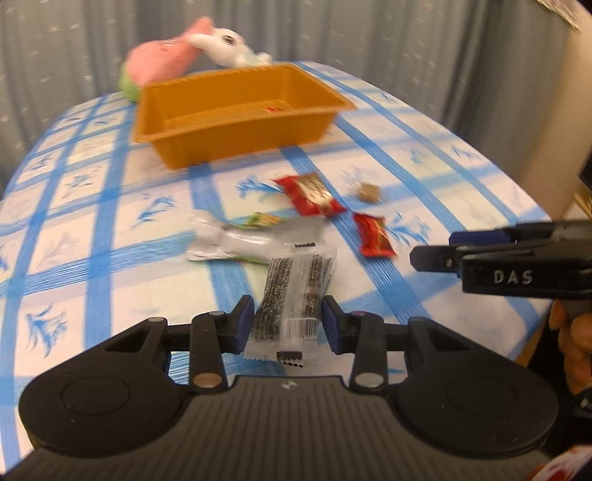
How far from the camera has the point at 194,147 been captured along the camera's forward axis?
29.0cm

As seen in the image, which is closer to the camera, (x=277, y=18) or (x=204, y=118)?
(x=204, y=118)

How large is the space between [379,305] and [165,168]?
0.924 ft

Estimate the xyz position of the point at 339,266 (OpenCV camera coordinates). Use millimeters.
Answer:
(41, 26, 220)

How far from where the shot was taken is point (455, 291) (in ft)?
0.669

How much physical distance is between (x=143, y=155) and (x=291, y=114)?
20.8cm

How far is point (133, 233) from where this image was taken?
0.235 metres

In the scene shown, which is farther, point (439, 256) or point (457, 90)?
point (457, 90)

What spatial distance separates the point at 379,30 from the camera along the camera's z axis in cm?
81.3

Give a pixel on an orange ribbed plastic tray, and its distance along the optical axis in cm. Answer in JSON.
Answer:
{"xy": [237, 122], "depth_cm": 27.3}

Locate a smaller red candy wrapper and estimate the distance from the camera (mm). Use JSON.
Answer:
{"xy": [374, 235], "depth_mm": 225}

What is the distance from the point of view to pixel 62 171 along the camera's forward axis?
308 mm

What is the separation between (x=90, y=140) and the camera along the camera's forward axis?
0.370m

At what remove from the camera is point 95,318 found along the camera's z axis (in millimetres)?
171

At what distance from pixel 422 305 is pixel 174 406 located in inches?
7.81

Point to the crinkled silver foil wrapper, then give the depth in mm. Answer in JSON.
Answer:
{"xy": [237, 242], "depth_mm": 210}

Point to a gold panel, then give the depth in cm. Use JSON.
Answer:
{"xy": [311, 194], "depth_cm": 24.3}

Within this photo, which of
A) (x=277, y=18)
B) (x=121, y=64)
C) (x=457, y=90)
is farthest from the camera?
(x=457, y=90)

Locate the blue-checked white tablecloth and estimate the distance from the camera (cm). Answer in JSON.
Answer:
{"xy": [93, 236], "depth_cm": 22.8}

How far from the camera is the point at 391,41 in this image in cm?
87.1

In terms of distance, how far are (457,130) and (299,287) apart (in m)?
1.537

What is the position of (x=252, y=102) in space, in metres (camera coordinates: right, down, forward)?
(-0.063, -0.229, 0.440)
